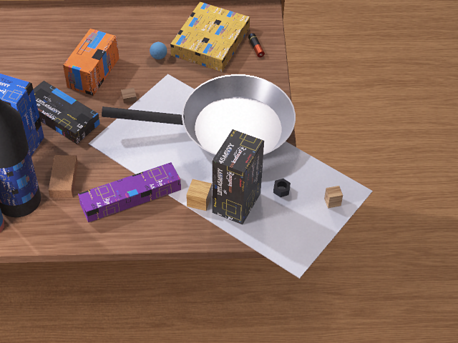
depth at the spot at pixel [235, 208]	1.72 m
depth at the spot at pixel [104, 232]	1.73 m
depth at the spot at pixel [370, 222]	2.76 m
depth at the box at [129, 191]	1.75 m
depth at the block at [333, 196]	1.75 m
